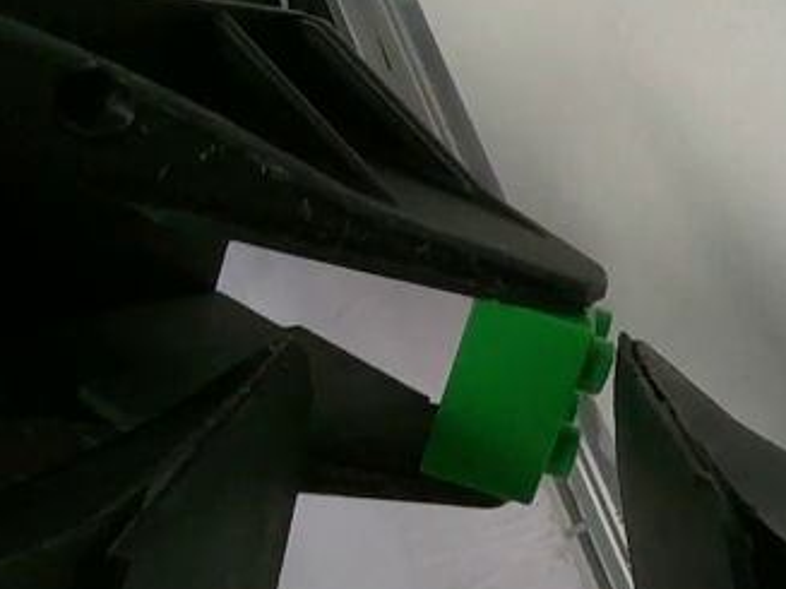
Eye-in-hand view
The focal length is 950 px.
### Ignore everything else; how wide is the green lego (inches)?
0.8 inches

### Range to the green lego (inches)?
5.7 inches

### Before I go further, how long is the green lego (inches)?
1.2 inches

